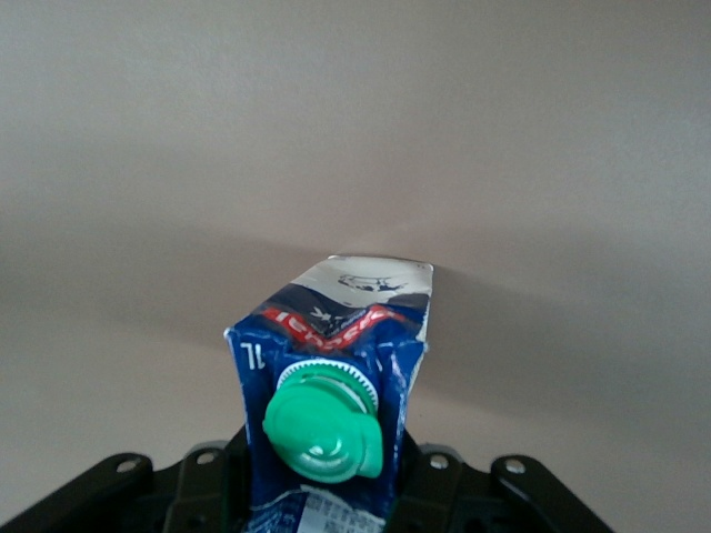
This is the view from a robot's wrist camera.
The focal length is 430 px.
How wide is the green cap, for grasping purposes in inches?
1.2 in.
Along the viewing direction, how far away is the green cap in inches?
4.1 in.
